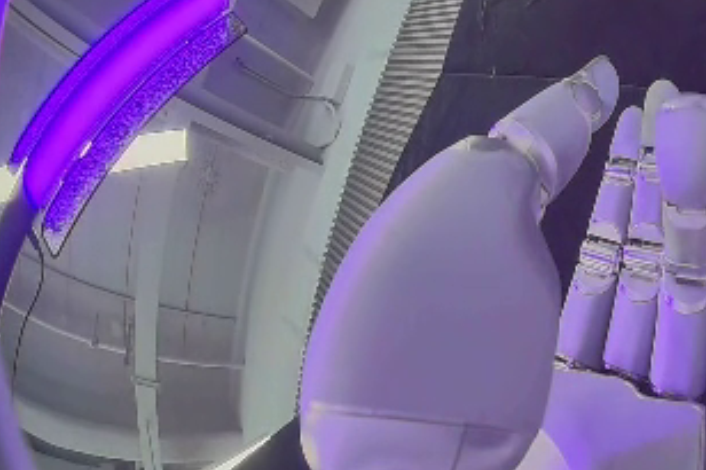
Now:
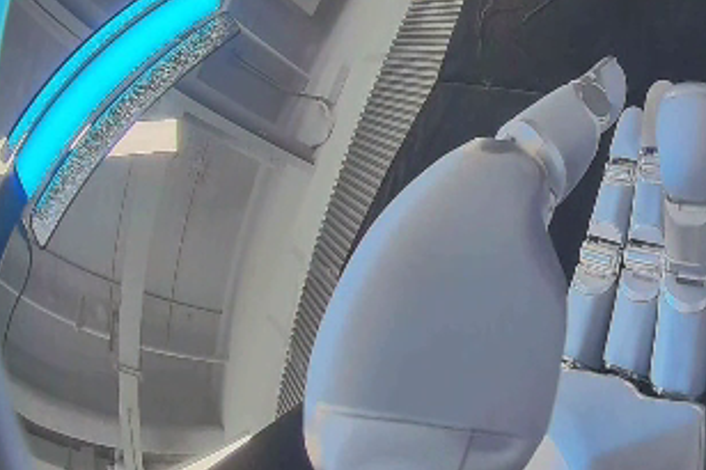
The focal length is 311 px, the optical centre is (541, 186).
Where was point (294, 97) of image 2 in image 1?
[300, 100]
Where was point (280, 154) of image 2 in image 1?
[289, 157]
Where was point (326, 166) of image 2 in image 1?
[335, 165]
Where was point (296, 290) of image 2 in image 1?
[310, 290]
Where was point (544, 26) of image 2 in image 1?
[547, 10]
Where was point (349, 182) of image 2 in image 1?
[359, 179]
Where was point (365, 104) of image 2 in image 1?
[372, 101]
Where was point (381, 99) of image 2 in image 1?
[387, 95]
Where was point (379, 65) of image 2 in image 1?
[383, 61]
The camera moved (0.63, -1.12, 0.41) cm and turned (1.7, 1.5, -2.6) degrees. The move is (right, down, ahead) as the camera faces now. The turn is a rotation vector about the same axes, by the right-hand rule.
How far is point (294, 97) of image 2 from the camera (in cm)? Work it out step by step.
In image 1: (300, 100)
Lens distortion: too large to triangulate
Depth by eye ≈ 170.6 cm
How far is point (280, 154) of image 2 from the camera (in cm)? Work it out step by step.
In image 1: (289, 157)
Lens distortion: too large to triangulate
Depth by eye ≈ 134.8 cm
